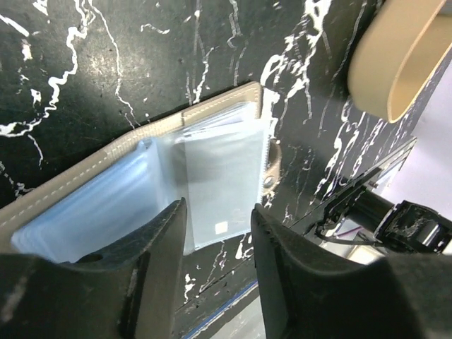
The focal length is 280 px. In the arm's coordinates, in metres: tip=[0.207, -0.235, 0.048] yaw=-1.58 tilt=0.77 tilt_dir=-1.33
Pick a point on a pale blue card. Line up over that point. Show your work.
Pale blue card: at (92, 205)
Going straight down, the gripper lands at: (197, 190)
Offset right in the picture ~ -0.054 m
Offset up in the picture ~ 0.029 m (as if seen from straight overhead; perspective puts the point's pixel below the landing spot)
Picture right, in the arm's axes = (cos(yaw), sin(yaw)) = (cos(-1.58), sin(-1.58)) = (-0.009, -1.000)
Picture up, in the arm's axes = (-sin(yaw), cos(yaw)) = (1.000, -0.009)
Move = offset right * picture right + offset up * picture up = -0.054 * (-0.009, -1.000) + 0.029 * (1.000, -0.009) = (0.029, 0.054) m
Target = tip + move = (0.207, -0.235) + (0.029, 0.054) = (0.236, -0.181) m
Length of the move = sqrt(0.029**2 + 0.054**2) = 0.061 m
Already lined up (within 0.02 m)? 0.061 >= 0.02, so no
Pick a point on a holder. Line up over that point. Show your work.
Holder: at (210, 113)
Going straight down, the gripper lands at: (197, 190)
Offset right in the picture ~ 0.021 m
Offset up in the picture ~ 0.037 m
Picture right, in the arm's axes = (cos(yaw), sin(yaw)) = (cos(-1.58), sin(-1.58)) = (-0.009, -1.000)
Picture up, in the arm's axes = (-sin(yaw), cos(yaw)) = (1.000, -0.009)
Move = offset right * picture right + offset up * picture up = 0.021 * (-0.009, -1.000) + 0.037 * (1.000, -0.009) = (0.037, -0.021) m
Target = tip + move = (0.207, -0.235) + (0.037, -0.021) = (0.244, -0.256) m
Length of the move = sqrt(0.037**2 + (-0.021)**2) = 0.043 m
Already lined up (within 0.02 m)? 0.043 >= 0.02, so no
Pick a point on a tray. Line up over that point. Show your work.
Tray: at (395, 60)
Going straight down, the gripper lands at: (197, 190)
Offset right in the picture ~ 0.174 m
Offset up in the picture ~ 0.041 m
Picture right, in the arm's axes = (cos(yaw), sin(yaw)) = (cos(-1.58), sin(-1.58)) = (-0.009, -1.000)
Picture up, in the arm's axes = (-sin(yaw), cos(yaw)) = (1.000, -0.009)
Move = offset right * picture right + offset up * picture up = 0.174 * (-0.009, -1.000) + 0.041 * (1.000, -0.009) = (0.039, -0.174) m
Target = tip + move = (0.207, -0.235) + (0.039, -0.174) = (0.246, -0.409) m
Length of the move = sqrt(0.039**2 + (-0.174)**2) = 0.178 m
Already lined up (within 0.02 m)? 0.178 >= 0.02, so no
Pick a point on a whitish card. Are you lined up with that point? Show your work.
Whitish card: at (226, 177)
Going straight down, the gripper lands at: (197, 190)
Offset right in the picture ~ 0.017 m
Offset up in the picture ~ 0.003 m
Picture right, in the arm's axes = (cos(yaw), sin(yaw)) = (cos(-1.58), sin(-1.58)) = (-0.009, -1.000)
Picture up, in the arm's axes = (-sin(yaw), cos(yaw)) = (1.000, -0.009)
Move = offset right * picture right + offset up * picture up = 0.017 * (-0.009, -1.000) + 0.003 * (1.000, -0.009) = (0.003, -0.017) m
Target = tip + move = (0.207, -0.235) + (0.003, -0.017) = (0.210, -0.252) m
Length of the move = sqrt(0.003**2 + (-0.017)**2) = 0.017 m
Lined up (within 0.02 m)? 0.017 < 0.02, so yes
